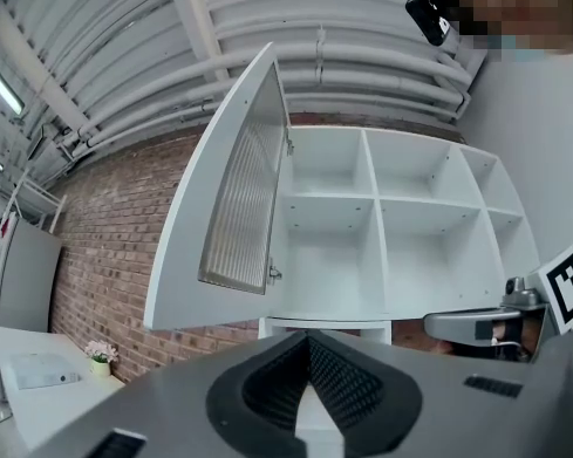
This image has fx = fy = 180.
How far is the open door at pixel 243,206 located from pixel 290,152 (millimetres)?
about 422 millimetres

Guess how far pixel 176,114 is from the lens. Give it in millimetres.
about 1126 millimetres

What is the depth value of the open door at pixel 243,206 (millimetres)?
about 274 millimetres

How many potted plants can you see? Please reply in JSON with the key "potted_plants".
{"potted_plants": 1}

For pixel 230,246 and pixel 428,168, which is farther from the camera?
pixel 428,168

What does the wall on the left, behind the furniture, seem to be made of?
It seems to be made of reddish-brown bricks.

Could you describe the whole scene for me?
A wide, curved view looks up at a white cabinet with several empty compartments, one of them with its ribbed-panel door swung open. Behind it are a brick wall and a pale ceiling crossed by pipes, while a white table with a small potted plant stands at the lower left. Dark gripper parts fill the bottom of the view.

